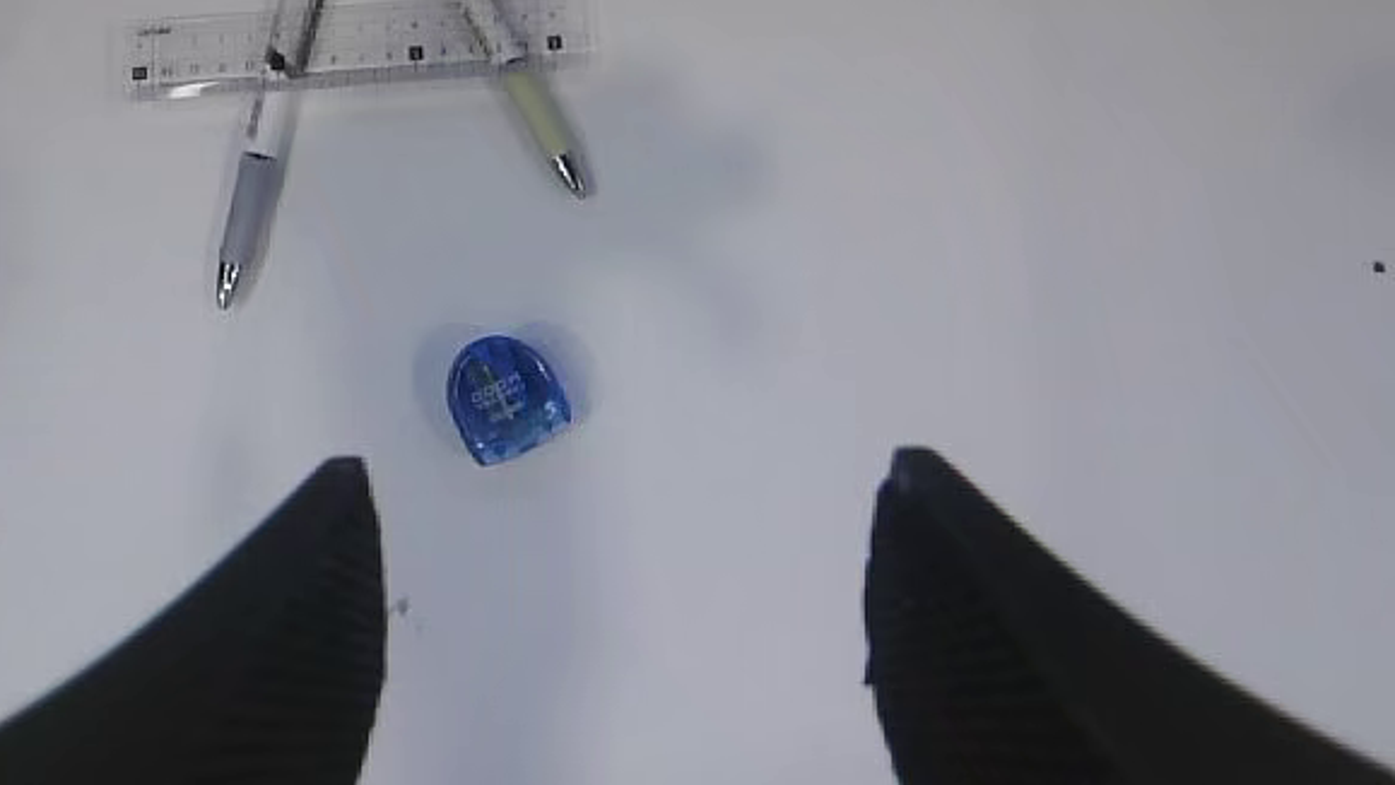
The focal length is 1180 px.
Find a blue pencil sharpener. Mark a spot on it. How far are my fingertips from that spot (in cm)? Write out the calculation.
Where the fingertips would meet: at (616, 486), depth ~ 12.1 cm
Blue pencil sharpener: at (509, 405), depth ~ 39.3 cm
Ahead = object depth - fingertip depth = 39.3 - 12.1 = 27.2 cm
Right of the fingertips ~ -3.8 cm
Down from the fingertips ~ 3.0 cm
Straight-line distance = sqrt(ahead**2 + right**2 + down**2) = sqrt(27.2**2 + (-3.8)**2 + 3.0**2) = 27.6 cm
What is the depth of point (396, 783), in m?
0.391
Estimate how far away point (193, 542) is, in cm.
40.8
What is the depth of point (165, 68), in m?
0.427
